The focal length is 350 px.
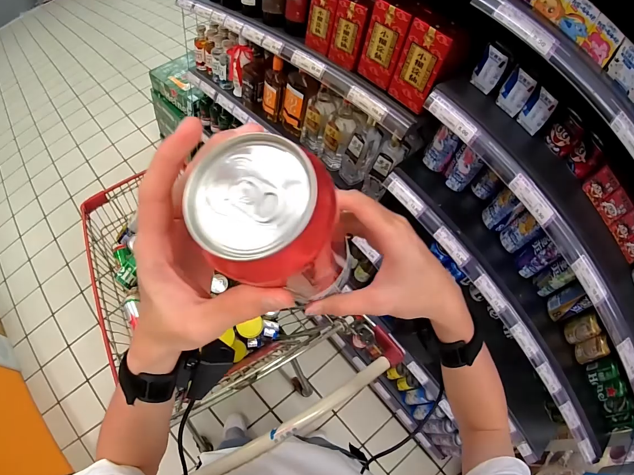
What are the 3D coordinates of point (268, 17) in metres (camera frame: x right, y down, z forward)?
(-0.093, -0.565, 0.744)

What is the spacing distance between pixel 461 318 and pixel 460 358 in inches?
1.72

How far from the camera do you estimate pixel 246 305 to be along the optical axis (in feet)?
0.565

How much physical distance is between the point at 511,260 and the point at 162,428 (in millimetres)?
766

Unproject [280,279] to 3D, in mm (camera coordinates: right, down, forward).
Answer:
(-18, 21, 168)

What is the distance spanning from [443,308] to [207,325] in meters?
0.199

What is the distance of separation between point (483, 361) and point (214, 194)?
35.4 cm

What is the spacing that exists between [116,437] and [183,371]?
10.8cm

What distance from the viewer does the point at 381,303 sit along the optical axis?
27.2cm

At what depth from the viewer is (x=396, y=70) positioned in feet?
2.013

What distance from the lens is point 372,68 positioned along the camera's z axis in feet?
2.142

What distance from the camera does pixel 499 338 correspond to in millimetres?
999

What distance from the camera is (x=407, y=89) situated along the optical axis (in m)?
0.625

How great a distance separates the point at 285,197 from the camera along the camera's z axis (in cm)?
14.1

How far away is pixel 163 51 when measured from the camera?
7.784 feet

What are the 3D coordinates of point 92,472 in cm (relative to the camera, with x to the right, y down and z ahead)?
(-21.5, 23.7, 22.9)

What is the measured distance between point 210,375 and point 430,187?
2.328ft

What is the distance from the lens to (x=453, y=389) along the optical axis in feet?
1.154
